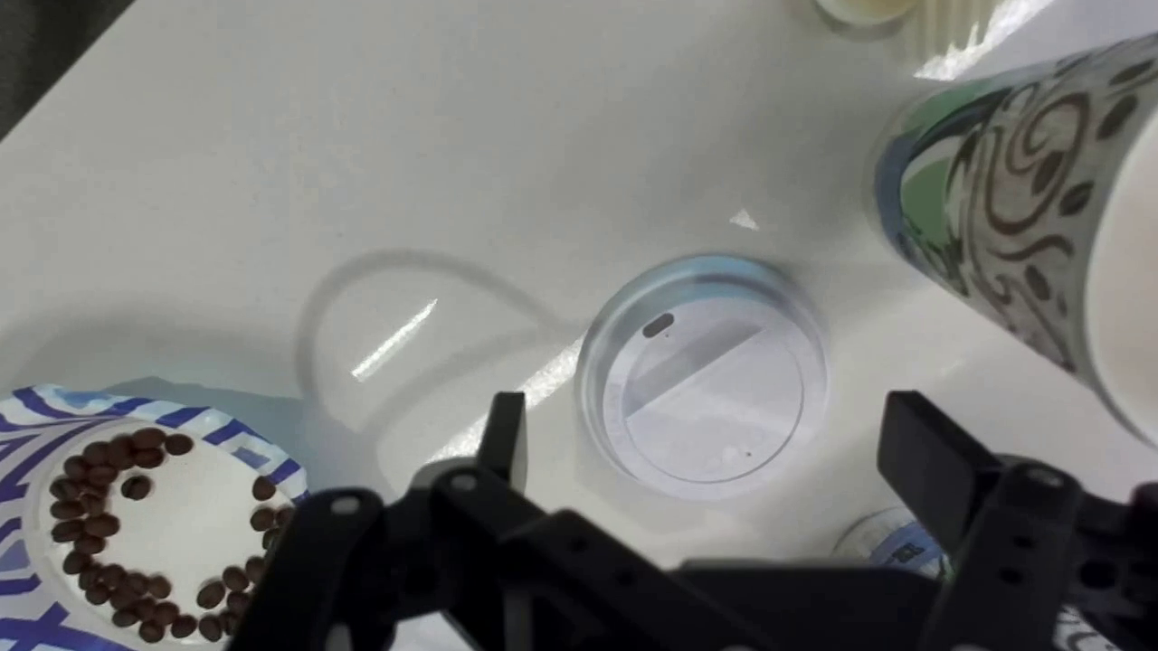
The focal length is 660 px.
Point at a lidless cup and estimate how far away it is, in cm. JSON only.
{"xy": [1023, 209], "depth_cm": 13.3}
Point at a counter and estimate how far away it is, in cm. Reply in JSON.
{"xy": [506, 153], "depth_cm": 21.2}
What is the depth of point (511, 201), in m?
0.217
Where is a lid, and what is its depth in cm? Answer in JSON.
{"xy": [706, 384], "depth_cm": 24.1}
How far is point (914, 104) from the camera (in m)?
0.212
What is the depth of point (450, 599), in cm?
11.7
